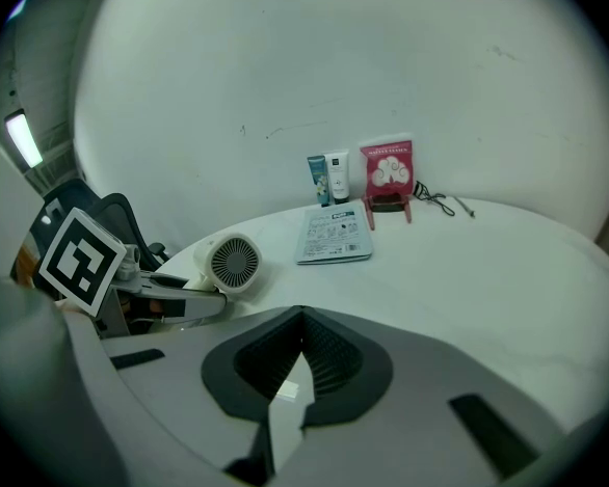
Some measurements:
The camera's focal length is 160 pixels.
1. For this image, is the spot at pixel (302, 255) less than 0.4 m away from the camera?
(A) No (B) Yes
B
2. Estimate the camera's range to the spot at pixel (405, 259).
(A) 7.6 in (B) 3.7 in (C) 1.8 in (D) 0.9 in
A
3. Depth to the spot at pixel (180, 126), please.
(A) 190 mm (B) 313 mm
B
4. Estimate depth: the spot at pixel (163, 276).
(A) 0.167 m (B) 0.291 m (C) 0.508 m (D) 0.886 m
A
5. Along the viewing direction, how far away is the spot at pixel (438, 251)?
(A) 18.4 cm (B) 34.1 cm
A
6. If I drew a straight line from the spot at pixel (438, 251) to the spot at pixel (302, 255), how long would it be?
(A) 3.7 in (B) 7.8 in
B
